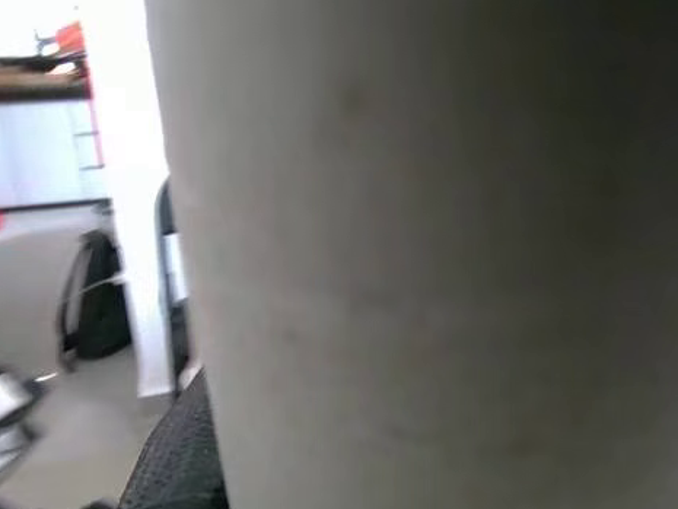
The z-distance from the camera to pixel (630,113) is 0.060 m.
In camera coordinates, pixel (270,422) has a depth of 0.086 m.
The camera is separated from pixel (353,464) by 0.081 m.
Straight-line distance, pixel (376,123) to pixel (353,464): 0.047 m.
Seen from the camera, pixel (551,409) lies at a depth of 0.073 m.
